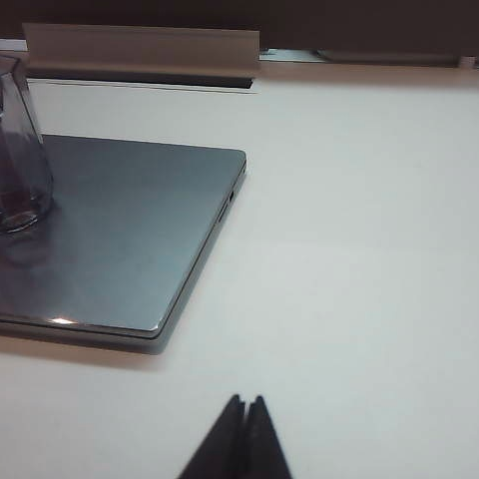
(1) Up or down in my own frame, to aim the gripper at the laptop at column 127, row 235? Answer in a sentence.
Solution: For pointing at the laptop at column 127, row 235, the required vertical shift in the gripper's own frame is down.
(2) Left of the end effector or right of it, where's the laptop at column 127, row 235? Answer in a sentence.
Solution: Measured against the claw, the laptop at column 127, row 235 lies left.
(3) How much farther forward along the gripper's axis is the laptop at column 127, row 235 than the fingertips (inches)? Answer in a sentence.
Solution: The laptop at column 127, row 235 lies ahead of the gripper tips, along the gripper axis, by 8.2 inches.
